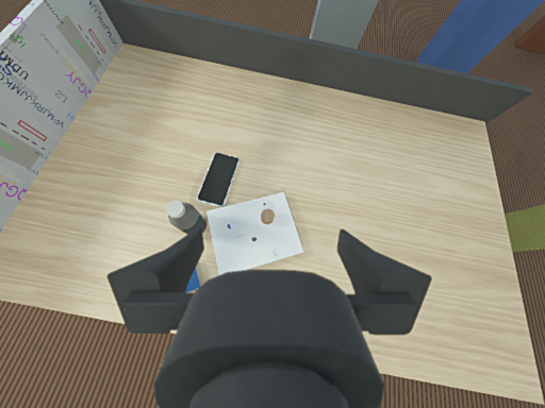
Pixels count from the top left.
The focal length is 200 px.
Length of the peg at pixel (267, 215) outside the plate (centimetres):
3
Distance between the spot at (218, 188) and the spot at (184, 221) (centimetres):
16
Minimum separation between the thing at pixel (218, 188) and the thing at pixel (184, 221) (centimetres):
4
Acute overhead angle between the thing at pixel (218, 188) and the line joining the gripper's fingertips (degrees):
77
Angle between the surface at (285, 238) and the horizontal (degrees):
0
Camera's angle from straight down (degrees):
20
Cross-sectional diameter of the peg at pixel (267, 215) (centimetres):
3
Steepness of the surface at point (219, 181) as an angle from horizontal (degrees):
0
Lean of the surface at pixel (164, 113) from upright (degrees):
90
